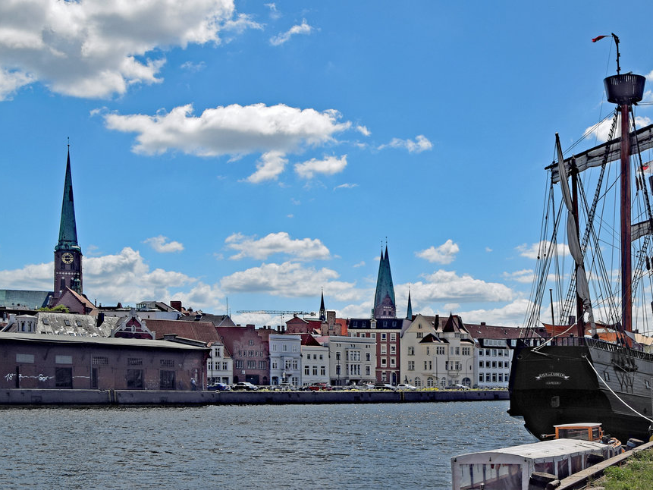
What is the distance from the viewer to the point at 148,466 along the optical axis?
40.0 metres

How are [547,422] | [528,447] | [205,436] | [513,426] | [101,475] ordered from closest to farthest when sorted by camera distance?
[528,447] < [101,475] < [547,422] < [205,436] < [513,426]

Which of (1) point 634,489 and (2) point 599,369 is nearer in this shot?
(1) point 634,489

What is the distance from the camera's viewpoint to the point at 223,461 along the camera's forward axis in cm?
4166

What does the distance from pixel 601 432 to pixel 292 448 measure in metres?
18.0

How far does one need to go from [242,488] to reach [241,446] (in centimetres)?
1608

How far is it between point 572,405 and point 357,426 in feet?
84.9

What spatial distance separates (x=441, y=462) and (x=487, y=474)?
747 inches

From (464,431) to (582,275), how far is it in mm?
17161

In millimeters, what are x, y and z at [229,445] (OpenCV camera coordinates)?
(-5182, 10723, 49459)

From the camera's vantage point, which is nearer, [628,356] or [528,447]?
[528,447]

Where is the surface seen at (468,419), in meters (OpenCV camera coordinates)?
(12.08, 14.82, 78.17)

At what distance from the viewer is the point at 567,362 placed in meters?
43.1

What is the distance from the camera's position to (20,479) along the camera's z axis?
35.6 metres

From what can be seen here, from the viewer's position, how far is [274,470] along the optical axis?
1517 inches

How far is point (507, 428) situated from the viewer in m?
65.3

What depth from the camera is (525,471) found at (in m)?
22.1

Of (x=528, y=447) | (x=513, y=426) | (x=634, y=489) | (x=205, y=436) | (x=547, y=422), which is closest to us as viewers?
(x=634, y=489)

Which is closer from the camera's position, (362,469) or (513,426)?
(362,469)

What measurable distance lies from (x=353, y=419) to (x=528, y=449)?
170 feet

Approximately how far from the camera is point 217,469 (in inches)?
1533

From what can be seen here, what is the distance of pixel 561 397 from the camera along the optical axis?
142 ft

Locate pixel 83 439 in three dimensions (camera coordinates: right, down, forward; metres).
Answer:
(-13.63, 10.93, 52.25)
